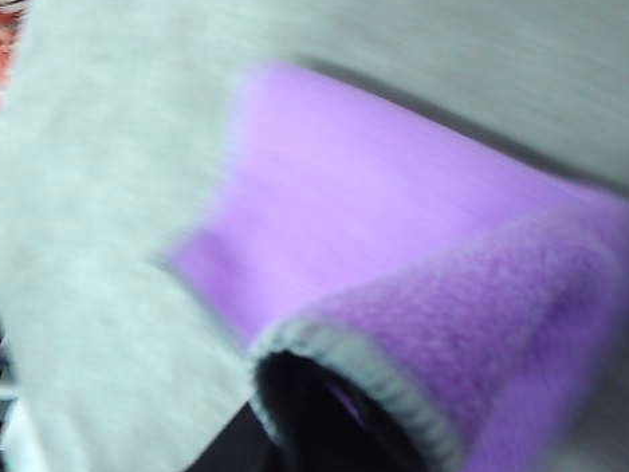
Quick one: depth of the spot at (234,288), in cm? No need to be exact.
24
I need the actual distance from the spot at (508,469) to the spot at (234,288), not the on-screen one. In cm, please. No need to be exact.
12
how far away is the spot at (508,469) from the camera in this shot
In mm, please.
146
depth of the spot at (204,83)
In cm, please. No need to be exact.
32
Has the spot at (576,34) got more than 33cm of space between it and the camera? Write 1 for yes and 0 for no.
0
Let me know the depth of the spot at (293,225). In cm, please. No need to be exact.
22
